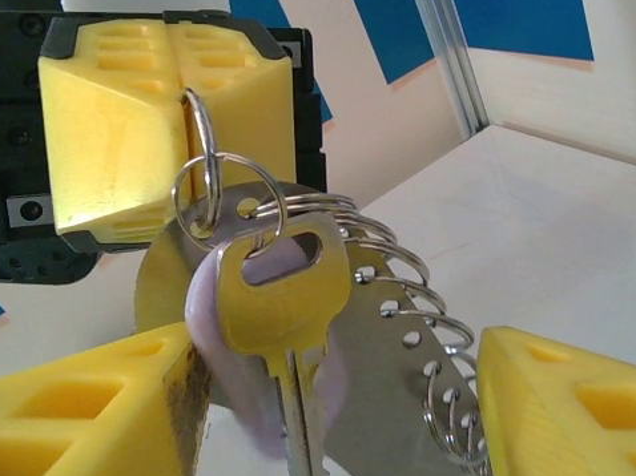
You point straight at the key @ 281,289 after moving 1.1 cm left and 1.4 cm up.
